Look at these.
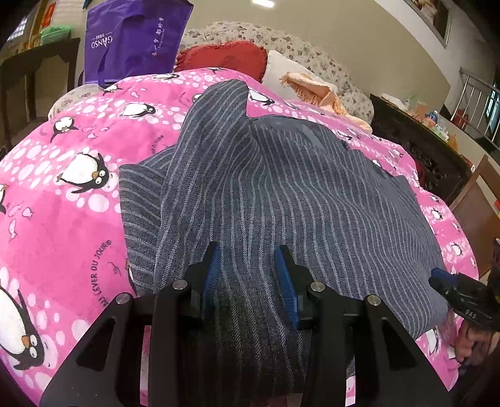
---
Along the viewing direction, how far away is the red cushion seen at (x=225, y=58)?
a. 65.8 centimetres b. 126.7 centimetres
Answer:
a
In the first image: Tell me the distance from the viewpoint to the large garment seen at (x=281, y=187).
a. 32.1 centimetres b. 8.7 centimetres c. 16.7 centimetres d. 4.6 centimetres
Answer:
c
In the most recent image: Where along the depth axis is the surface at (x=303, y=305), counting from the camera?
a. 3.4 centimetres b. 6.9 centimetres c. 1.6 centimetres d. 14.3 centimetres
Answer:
b
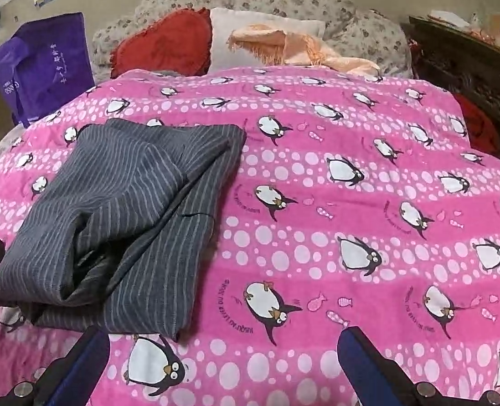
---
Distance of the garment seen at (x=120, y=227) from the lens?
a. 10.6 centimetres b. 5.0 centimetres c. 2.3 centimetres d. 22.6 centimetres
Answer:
d
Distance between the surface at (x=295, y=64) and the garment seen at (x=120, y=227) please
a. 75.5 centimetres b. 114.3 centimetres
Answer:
a
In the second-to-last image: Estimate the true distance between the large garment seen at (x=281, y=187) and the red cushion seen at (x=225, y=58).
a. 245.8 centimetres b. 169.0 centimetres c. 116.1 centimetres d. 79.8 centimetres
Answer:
d
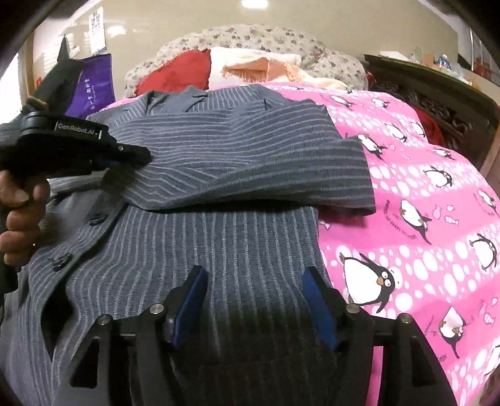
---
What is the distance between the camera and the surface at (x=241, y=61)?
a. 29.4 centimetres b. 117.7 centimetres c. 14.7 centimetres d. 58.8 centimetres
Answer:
d
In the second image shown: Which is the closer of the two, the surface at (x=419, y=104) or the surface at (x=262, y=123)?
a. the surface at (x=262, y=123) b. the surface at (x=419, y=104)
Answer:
a
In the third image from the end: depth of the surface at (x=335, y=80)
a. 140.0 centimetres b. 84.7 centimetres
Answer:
b
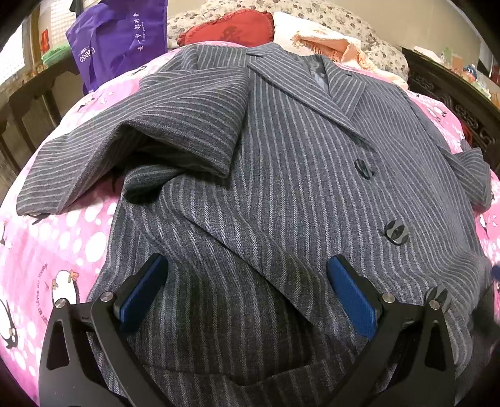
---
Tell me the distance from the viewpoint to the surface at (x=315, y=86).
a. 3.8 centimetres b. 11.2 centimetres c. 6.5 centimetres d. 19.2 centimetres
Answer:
d
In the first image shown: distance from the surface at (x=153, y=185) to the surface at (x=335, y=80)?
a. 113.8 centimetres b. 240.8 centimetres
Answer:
a
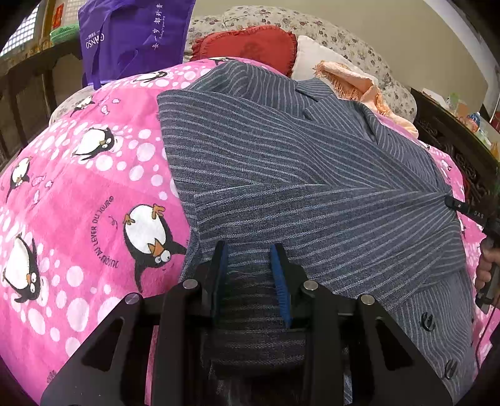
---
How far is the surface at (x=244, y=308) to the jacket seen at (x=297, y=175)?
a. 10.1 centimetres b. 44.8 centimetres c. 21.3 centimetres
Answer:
a
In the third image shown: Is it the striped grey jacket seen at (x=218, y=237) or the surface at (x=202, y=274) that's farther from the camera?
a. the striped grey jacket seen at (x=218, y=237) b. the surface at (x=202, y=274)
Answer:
a
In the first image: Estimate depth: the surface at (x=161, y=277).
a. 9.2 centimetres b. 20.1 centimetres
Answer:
a
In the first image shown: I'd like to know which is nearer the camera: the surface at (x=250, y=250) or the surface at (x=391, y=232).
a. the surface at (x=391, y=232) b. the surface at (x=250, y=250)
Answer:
b
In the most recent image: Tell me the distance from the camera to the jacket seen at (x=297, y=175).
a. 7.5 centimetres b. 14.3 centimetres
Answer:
b
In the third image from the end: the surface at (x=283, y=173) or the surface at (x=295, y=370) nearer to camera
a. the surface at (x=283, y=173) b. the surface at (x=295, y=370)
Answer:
b
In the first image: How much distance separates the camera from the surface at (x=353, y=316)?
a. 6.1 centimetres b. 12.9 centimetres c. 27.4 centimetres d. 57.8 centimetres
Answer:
a
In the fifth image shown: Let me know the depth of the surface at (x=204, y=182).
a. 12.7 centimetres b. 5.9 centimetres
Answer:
a
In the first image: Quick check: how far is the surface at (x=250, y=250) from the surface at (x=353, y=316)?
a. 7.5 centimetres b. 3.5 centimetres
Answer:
a
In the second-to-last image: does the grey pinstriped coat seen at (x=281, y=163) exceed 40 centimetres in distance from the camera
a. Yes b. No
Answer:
b
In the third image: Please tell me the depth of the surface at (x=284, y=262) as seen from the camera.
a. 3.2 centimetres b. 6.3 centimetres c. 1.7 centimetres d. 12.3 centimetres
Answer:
d
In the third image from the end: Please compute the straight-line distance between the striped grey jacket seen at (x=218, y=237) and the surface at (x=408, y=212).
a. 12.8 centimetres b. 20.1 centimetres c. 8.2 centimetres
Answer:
b
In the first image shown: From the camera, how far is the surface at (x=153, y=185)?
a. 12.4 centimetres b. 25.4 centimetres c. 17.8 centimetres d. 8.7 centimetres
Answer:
a
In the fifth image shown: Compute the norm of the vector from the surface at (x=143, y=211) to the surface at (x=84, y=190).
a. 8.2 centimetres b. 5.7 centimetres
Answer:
b
